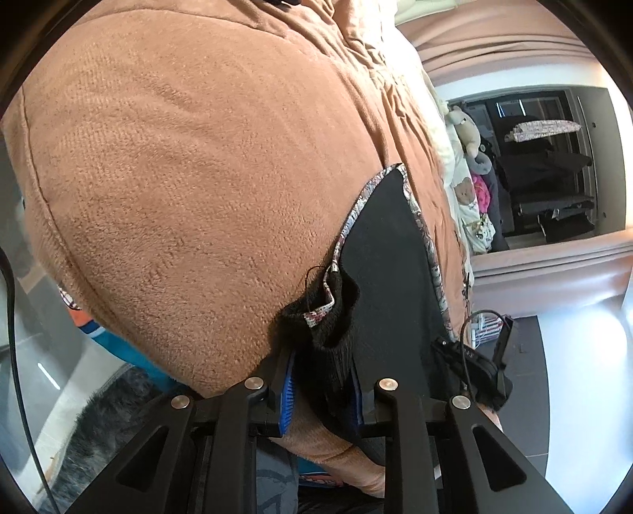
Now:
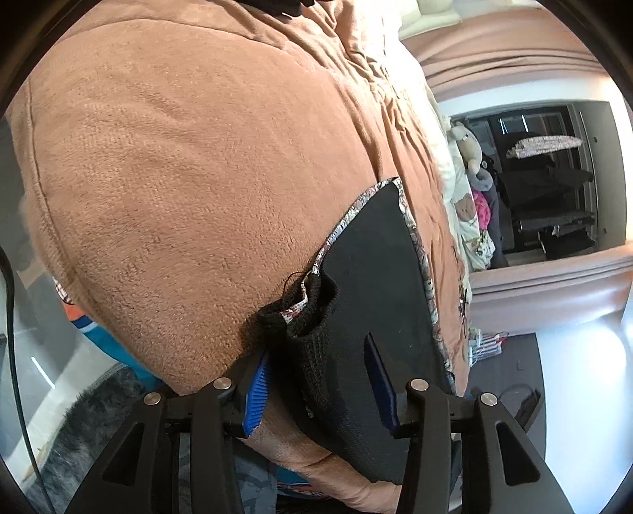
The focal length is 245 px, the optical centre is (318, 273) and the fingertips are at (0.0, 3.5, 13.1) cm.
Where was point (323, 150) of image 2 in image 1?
[332, 140]
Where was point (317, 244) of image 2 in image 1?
[335, 236]
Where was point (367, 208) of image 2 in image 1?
[374, 196]
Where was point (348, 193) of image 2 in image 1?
[358, 182]
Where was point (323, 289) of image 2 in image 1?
[345, 288]
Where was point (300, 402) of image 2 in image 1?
[323, 401]
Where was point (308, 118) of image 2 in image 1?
[316, 108]
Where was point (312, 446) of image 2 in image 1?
[335, 439]
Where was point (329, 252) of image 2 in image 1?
[345, 246]
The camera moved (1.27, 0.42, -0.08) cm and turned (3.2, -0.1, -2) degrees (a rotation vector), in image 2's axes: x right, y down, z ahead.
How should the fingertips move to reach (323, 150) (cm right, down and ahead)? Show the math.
Same point in image 1: (332, 140)
Lens distortion: too large to triangulate
Depth ≈ 19.4 cm
Right of the camera ≈ 0.4 cm
Down from the camera ≈ -10.7 cm
From the fingertips = (right, down, depth) - fingertips = (0.4, -10.7, 19.4) - (0.0, 3.5, 13.1) = (0.4, -14.2, 6.3) cm
Between the fingers? no
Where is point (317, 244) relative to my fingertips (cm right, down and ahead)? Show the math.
Same point in image 1: (335, 236)
Lens distortion: small
Corrected for the turn = (335, 236) rotated by (-3.2, 0.1, 2) degrees = (336, 251)
Shift in x = 336 - 317 = 19 px
Pixels from centre = 336 - 318 = 18 px
Depth = (focal length × move right - pixels from centre × move ahead) / shift = (245 × 1.27 - 18 × (-0.08)) / 19 = (311.15 - (-1.44)) / 19 = 312.59 / 19 = 16.5 cm
Right of the camera = (x - centre x) × depth / focal length = (317 - 318) × 16.5 / 245 = -0.1 cm
Down from the camera = (y - centre y) × depth / focal length = (244 - 273) × 16.5 / 245 = -2.0 cm
From the fingertips = (right, down, depth) - fingertips = (-0.1, -2.0, 16.5) - (0.0, 3.5, 13.1) = (-0.1, -5.5, 3.4) cm
Between the fingers? no
